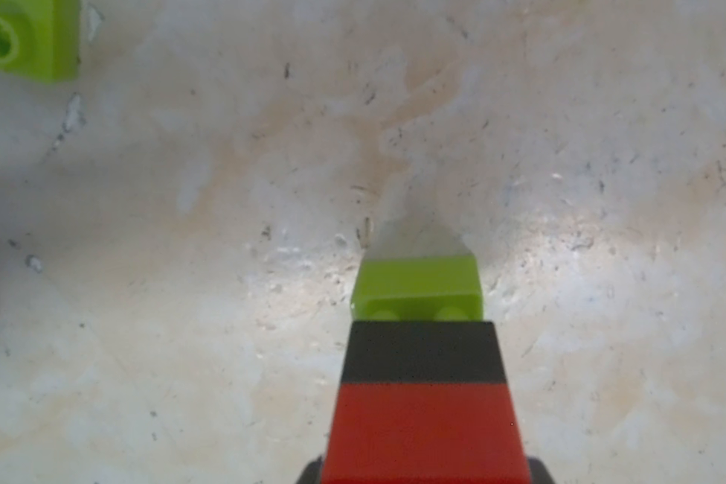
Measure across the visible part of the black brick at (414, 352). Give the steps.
True size ≈ 2.9 cm
Edge pixels: (345, 353), (499, 351)
Apparent size = √((499 − 345)² + (353 − 351)²) = 154 px
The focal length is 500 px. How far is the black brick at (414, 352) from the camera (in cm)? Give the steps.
Depth = focal length × true size / apparent size = 500 × 2.9 / 154 = 9.4 cm
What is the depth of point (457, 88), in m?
0.123
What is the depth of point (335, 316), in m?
0.142
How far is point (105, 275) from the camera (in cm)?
13.8
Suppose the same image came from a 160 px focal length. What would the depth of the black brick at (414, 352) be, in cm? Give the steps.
Depth = focal length × true size / apparent size = 160 × 2.9 / 154 = 3.0 cm
